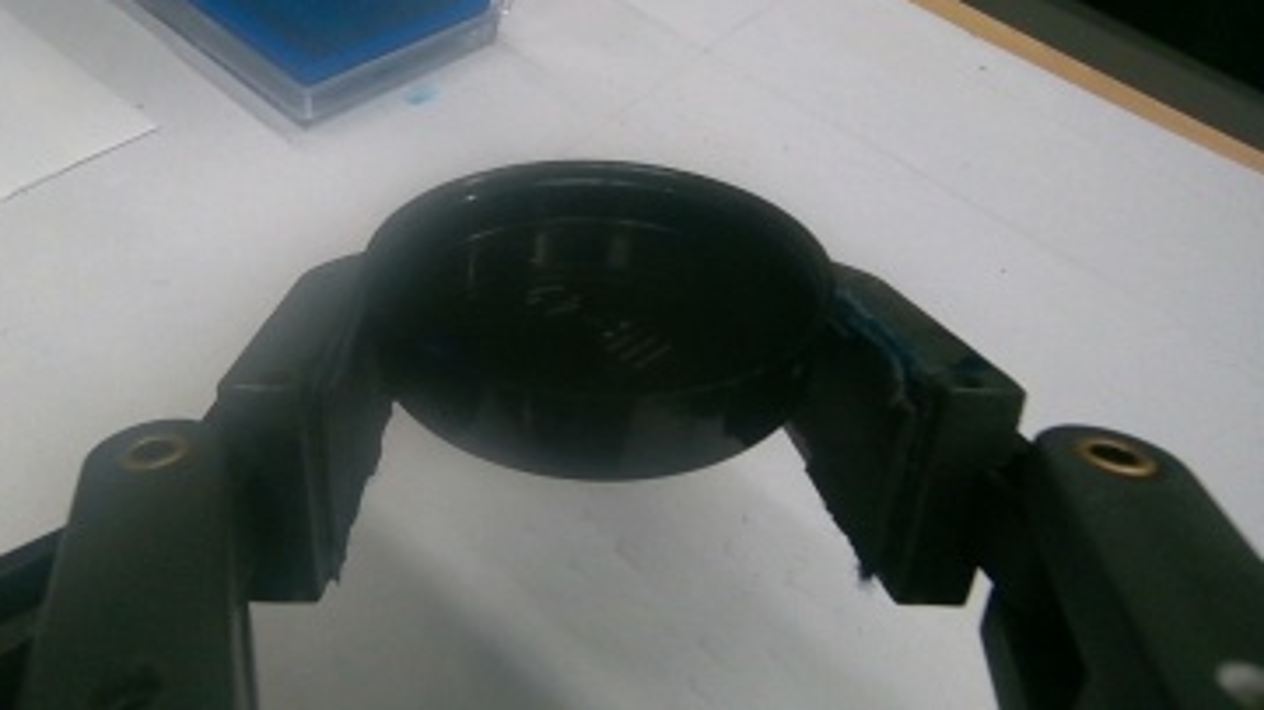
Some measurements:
1. How wide does the hand have to open to take the glossy black plastic cap? Measure in m. Answer in JSON.
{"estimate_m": 0.049}
2. Tell me the distance from the viewpoint to the glossy black plastic cap. Measure in m. Answer in JSON.
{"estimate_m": 0.093}
